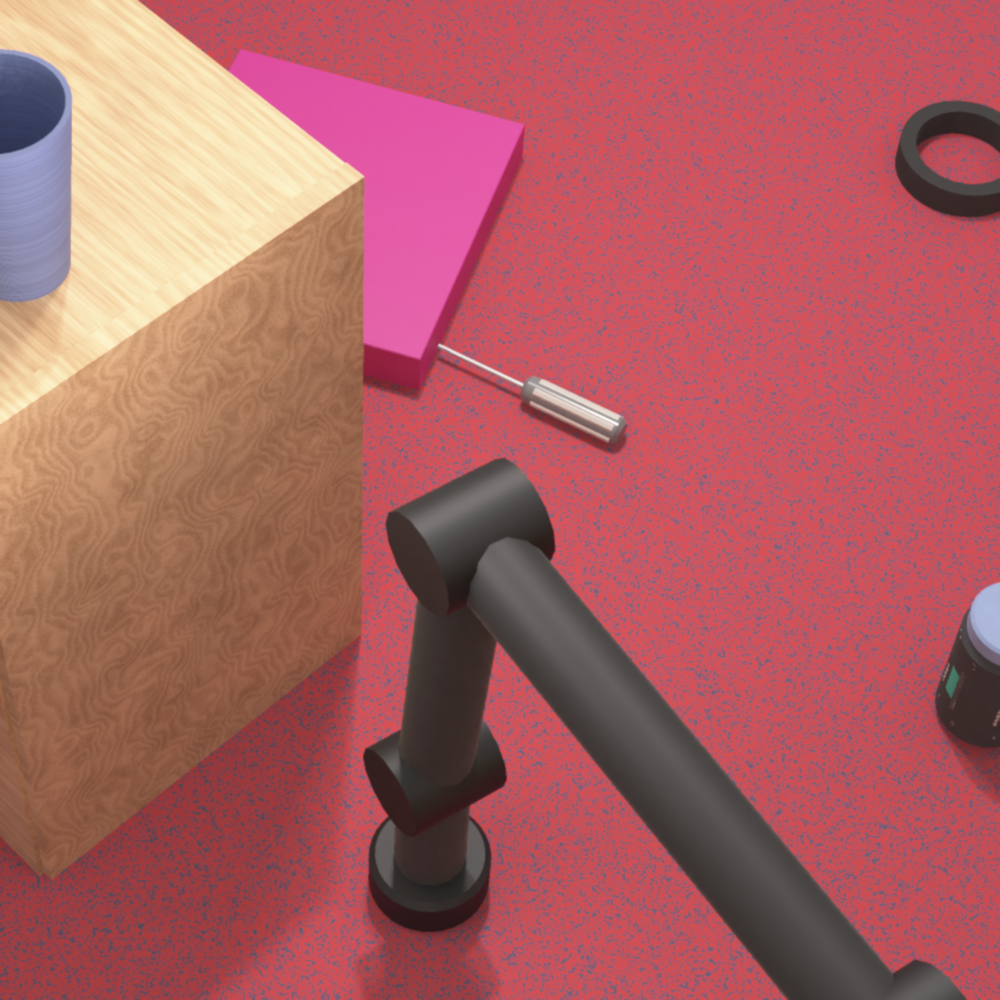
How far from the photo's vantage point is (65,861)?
1501 millimetres

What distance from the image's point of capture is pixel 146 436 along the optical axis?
1.27 m

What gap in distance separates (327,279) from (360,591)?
32.3cm

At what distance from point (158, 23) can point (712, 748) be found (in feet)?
1.91

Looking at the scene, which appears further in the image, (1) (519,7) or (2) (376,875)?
(1) (519,7)

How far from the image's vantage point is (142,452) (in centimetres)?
127.4

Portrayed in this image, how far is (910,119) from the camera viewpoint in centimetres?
188.9

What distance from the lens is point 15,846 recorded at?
150.5cm

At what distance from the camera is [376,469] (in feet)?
5.57

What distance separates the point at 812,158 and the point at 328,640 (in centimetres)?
58.4

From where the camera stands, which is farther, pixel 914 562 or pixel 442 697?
pixel 914 562

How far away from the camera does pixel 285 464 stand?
139.7 cm

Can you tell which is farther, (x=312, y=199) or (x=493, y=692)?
(x=493, y=692)

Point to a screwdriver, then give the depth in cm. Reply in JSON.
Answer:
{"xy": [561, 404], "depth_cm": 171.4}

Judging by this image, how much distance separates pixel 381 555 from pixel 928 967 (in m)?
0.66

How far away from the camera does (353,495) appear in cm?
148.4

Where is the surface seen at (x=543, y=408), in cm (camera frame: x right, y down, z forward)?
(3.0, -6.4, 172.1)

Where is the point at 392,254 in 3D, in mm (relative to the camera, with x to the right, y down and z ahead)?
(-77, -176, 1767)
